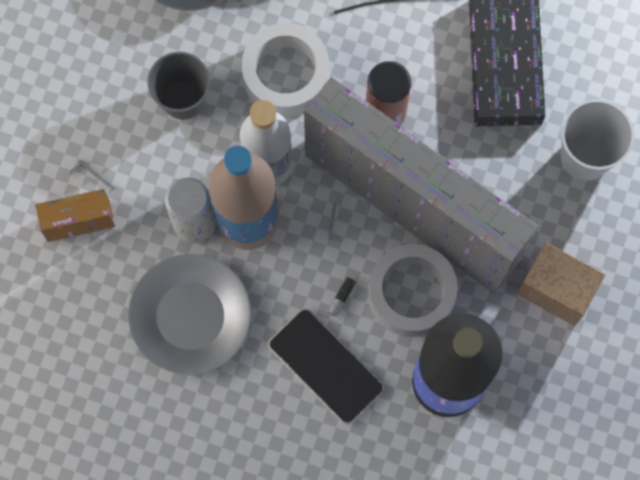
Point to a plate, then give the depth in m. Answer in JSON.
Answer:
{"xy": [189, 314], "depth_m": 2.261}

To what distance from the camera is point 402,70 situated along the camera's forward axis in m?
2.192

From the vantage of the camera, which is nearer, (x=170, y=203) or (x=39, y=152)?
(x=170, y=203)

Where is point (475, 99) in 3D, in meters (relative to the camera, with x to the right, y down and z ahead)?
(0.194, -0.175, 2.292)

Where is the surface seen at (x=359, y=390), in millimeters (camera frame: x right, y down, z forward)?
(48, 183, 2237)

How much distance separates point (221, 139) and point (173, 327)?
24.7 centimetres

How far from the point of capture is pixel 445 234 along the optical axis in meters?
2.171

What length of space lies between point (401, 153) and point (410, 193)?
1.90 inches

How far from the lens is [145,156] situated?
2308 mm

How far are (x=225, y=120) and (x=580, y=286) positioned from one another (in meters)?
0.493

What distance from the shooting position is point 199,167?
2.305 m

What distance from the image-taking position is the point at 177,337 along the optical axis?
2255 mm

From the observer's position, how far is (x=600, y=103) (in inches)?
87.26

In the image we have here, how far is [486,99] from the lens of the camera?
89.82 inches

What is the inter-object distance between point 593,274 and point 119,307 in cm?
58.0

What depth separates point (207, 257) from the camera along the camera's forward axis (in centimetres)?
226.1
